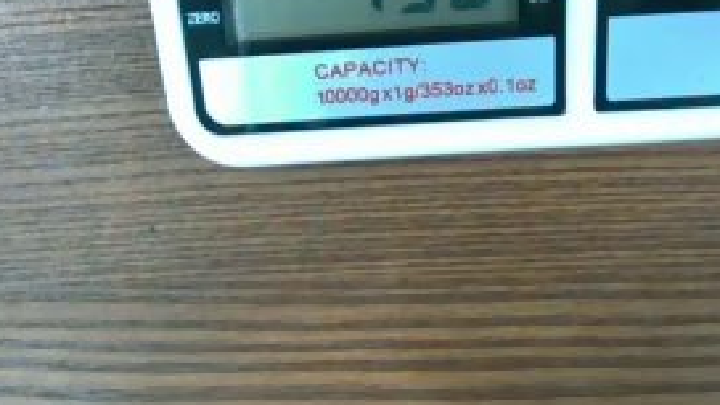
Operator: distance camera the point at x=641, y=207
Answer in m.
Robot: 0.179 m.
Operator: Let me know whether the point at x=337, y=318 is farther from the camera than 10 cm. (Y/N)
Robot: Y.
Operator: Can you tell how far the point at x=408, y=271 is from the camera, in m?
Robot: 0.185 m.
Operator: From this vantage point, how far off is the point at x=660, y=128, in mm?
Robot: 160 mm.
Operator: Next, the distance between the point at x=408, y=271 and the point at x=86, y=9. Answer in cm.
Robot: 8.4 cm.
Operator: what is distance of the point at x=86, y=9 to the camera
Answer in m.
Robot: 0.180 m.
